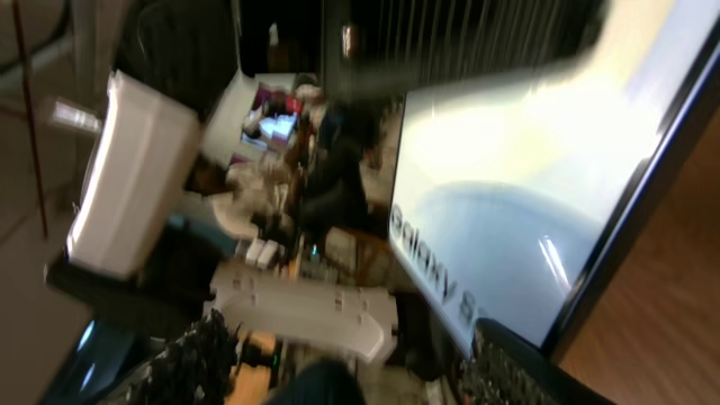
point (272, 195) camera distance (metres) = 2.24
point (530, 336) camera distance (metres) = 0.08
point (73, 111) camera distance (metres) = 3.36
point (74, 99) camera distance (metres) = 3.36
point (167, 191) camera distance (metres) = 0.26
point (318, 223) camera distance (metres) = 2.07
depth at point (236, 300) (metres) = 0.35
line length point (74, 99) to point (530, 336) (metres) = 4.33
